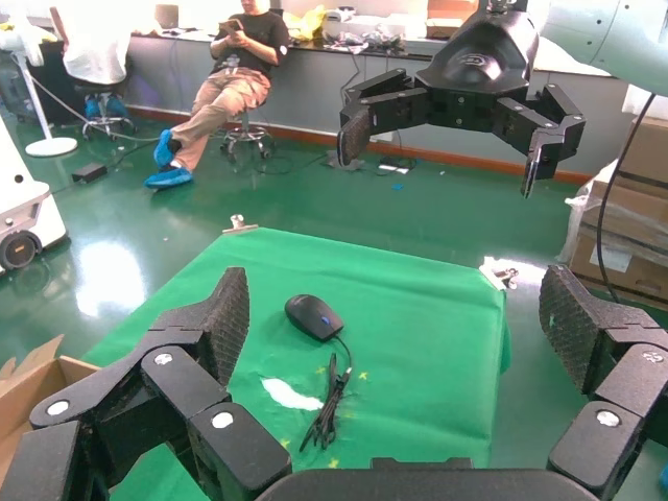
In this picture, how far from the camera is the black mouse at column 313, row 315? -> It's roughly 0.72 m from the lens.
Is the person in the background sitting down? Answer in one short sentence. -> Yes, the person is sitting on a chair.
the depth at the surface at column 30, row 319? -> Around 1.88 m.
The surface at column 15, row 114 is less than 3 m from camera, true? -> nope
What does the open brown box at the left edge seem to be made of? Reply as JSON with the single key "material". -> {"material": "cardboard"}
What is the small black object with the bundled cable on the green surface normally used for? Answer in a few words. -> Moving a computer's pointer
